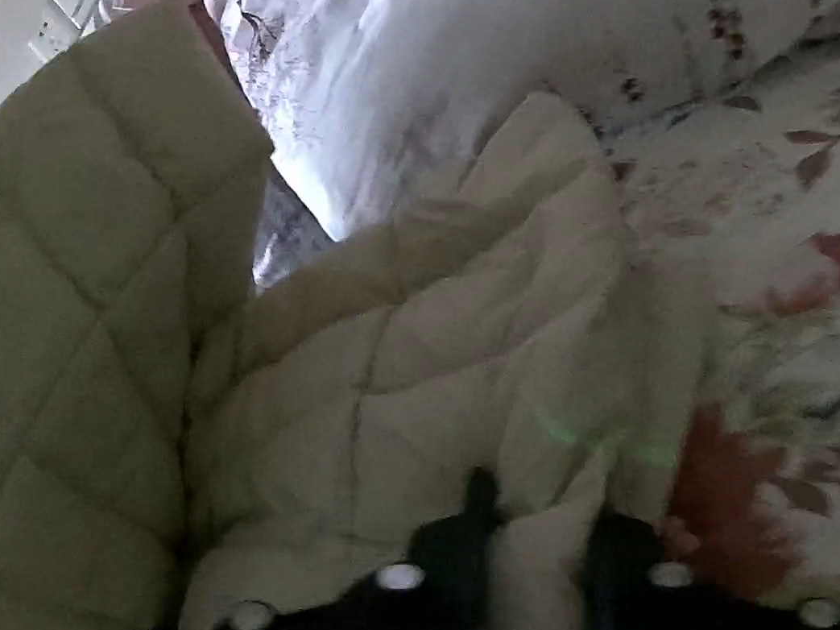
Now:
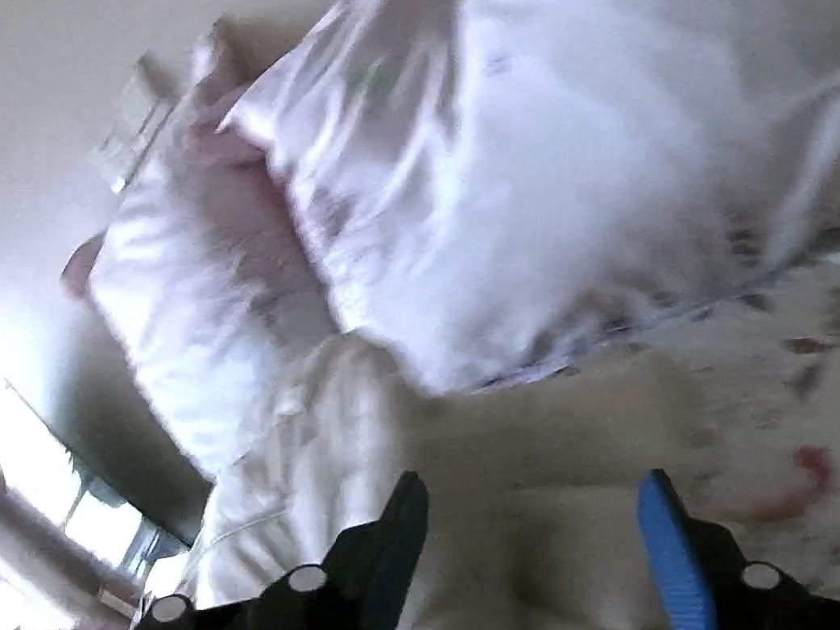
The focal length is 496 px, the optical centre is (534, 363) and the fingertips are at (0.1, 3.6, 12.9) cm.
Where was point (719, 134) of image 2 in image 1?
out of view
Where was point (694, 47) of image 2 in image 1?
out of view
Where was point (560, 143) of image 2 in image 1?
out of view
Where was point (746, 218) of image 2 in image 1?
out of view
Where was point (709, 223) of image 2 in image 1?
out of view
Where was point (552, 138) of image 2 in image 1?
out of view
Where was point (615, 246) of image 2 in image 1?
[570, 21]
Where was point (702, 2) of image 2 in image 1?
out of view
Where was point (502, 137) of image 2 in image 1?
out of view
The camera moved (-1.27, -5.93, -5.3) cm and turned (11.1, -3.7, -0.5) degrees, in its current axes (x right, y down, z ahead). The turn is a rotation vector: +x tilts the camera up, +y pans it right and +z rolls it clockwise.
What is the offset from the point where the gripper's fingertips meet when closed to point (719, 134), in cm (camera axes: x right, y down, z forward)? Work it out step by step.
Same point in image 1: out of view, so can't triangulate
Estimated depth ≈ 22.7 cm
Right of the camera ≈ 9.7 cm
Down from the camera ≈ -12.0 cm
From the fingertips = (right, down, depth) − fingertips = (9.7, -12.0, 22.7) − (0.1, 3.6, 12.9) = (9.6, -15.6, 9.8) cm
Between the fingers? no
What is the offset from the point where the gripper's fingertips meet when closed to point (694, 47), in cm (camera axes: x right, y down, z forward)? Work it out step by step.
Same point in image 1: out of view, so can't triangulate
Estimated depth ≈ 20.5 cm
Right of the camera ≈ 8.2 cm
Down from the camera ≈ -16.1 cm
From the fingertips = (right, down, depth) − fingertips = (8.2, -16.1, 20.5) − (0.1, 3.6, 12.9) = (8.1, -19.7, 7.6) cm
Between the fingers? no
